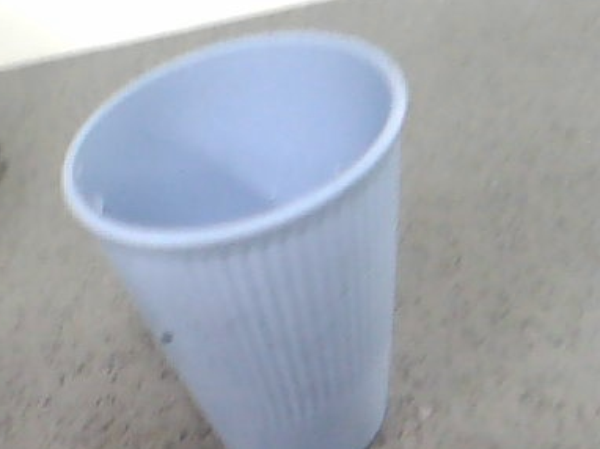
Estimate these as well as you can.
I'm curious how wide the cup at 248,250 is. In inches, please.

About 2.9 in.

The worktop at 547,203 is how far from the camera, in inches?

Its depth is about 11.6 in.

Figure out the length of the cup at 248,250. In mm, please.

It's 115 mm long.

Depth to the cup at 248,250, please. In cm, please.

The cup at 248,250 sits about 16.0 cm away.

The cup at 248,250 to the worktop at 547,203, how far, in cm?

approx 18.4 cm

